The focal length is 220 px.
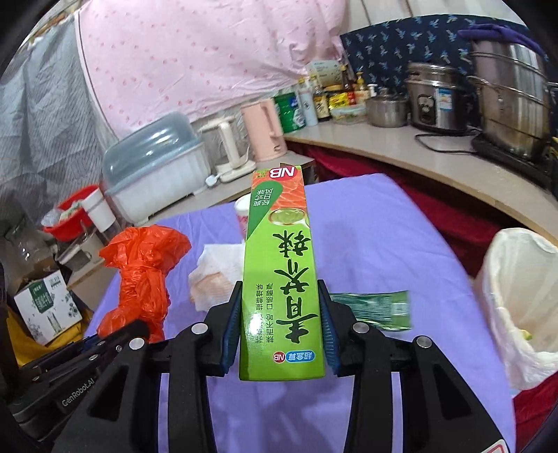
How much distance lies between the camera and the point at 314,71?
90.7 cm

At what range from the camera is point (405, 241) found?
0.294 metres

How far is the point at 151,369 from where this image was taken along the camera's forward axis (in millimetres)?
61

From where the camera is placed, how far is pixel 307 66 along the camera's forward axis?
0.903 m

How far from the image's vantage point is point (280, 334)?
94 mm

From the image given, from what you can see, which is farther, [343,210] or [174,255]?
[343,210]

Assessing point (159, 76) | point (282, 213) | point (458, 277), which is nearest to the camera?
point (282, 213)

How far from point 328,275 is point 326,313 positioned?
19.9cm

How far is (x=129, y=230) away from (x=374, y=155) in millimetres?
556

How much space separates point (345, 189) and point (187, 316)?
1.287 feet

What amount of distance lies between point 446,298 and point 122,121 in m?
1.074

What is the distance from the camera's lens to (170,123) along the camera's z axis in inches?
24.76

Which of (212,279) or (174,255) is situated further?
(212,279)

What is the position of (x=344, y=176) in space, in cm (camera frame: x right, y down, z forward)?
(21.1, -19.3, 68.0)

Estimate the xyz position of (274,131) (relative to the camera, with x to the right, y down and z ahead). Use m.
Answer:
(-0.024, -0.388, 0.749)

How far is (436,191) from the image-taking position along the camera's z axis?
46.2cm

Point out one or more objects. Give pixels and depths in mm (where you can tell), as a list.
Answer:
- white bag [523, 307]
- pink paper cup [242, 213]
- flattened green drink carton [377, 308]: 177 mm
- tall green carton [281, 279]: 110 mm
- cardboard box [45, 307]

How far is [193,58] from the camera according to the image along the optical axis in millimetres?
617
